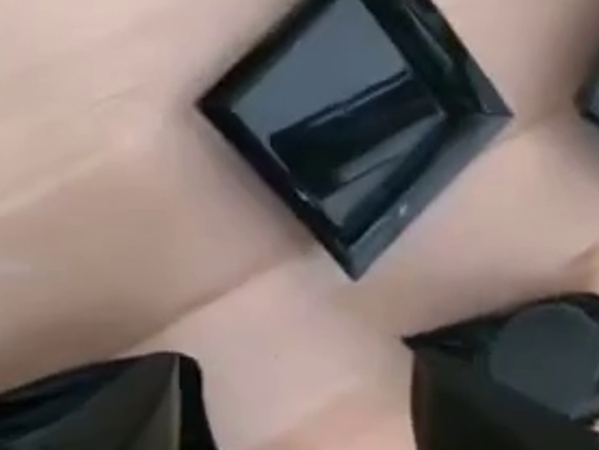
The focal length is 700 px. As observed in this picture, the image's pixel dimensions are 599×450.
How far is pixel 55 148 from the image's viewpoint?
171 millimetres

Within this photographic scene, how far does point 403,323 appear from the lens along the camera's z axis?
0.704 feet

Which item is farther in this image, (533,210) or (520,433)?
(533,210)

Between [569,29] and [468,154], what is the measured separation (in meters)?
0.05

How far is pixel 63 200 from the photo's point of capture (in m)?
0.17

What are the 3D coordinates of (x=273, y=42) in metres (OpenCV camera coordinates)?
(-0.007, -0.046, 0.178)

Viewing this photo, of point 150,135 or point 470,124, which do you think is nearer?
point 150,135

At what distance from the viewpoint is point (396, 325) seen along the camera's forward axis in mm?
214

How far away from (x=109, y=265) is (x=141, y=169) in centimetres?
2.6

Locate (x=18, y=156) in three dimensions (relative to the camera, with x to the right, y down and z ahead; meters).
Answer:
(-0.070, -0.017, 0.168)

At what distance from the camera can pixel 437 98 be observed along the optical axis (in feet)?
0.65

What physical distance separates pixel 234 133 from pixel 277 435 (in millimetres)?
91

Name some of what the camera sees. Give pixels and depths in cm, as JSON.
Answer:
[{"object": "square dish", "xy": [360, 98], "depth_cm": 19.1}]

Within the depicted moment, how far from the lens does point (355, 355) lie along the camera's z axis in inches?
8.29

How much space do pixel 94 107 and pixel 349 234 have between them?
7.4 centimetres

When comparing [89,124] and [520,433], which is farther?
[89,124]

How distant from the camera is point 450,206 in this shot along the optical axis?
0.21 metres

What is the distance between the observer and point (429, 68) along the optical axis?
0.20 metres
